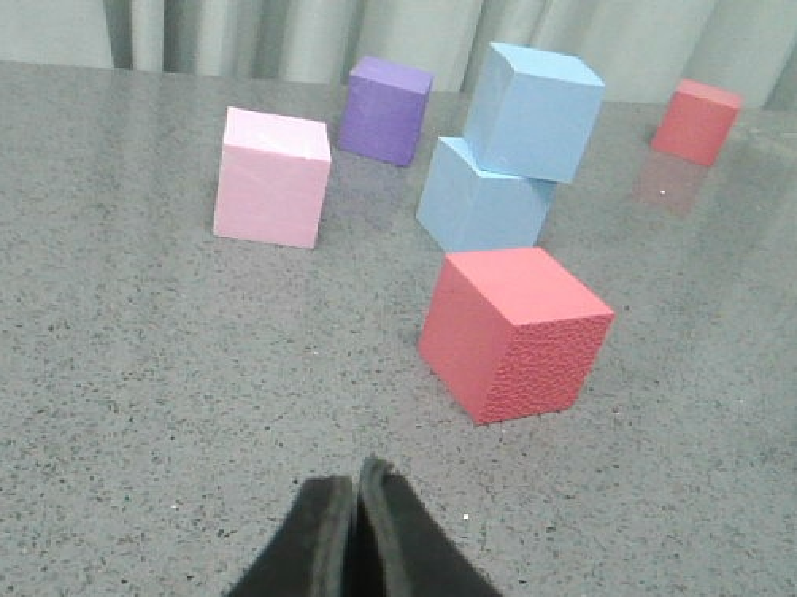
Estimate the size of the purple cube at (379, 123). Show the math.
Actual span ~ 7.4 cm
Opposite edges: (371, 156), (394, 64)
Span in pixels = sqrt((394 - 371)**2 + (156 - 64)**2) = 95 px
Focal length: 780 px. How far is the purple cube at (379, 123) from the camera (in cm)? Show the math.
Depth = focal length * actual span / span in pixels = 780 * 7.4 / 95 = 60.8 cm
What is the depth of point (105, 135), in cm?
55.3
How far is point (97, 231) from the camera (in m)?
0.449
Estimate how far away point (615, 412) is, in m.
0.406
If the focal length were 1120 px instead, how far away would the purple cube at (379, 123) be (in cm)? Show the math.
Depth = focal length * actual span / span in pixels = 1120 * 7.4 / 95 = 87.2 cm
